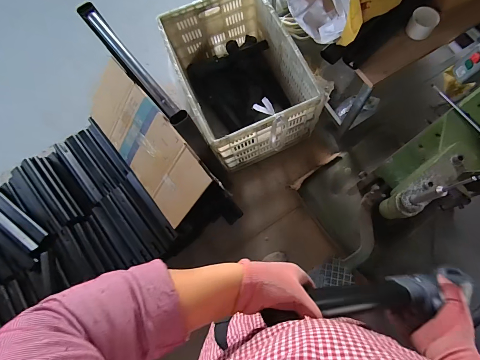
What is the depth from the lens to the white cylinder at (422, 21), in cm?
73.1
